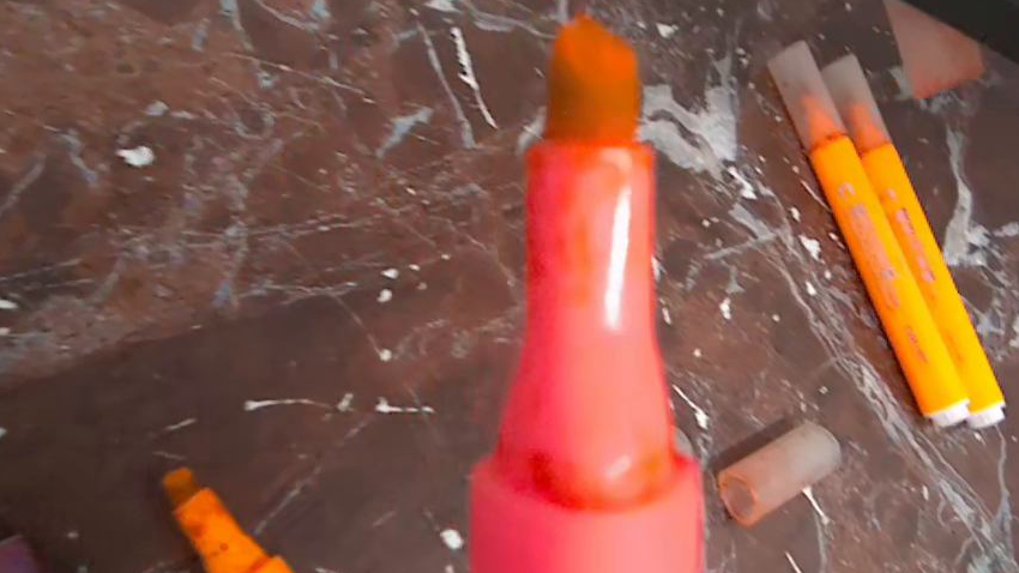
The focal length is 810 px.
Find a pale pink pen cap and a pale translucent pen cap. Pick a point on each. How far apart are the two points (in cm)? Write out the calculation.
Pale pink pen cap: at (765, 478), depth: about 22.6 cm
Pale translucent pen cap: at (797, 78), depth: about 29.4 cm
Difference in the image plane: about 12.2 cm
Depth difference = 29.4 - 22.6 = 6.8 cm
Distance = sqrt(difference in the image plane^2 + depth difference^2) = sqrt(12.2^2 + 6.8^2) = 14.0 cm
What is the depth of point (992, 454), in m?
0.287
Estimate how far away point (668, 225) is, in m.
0.257
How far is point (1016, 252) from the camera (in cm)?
33.3
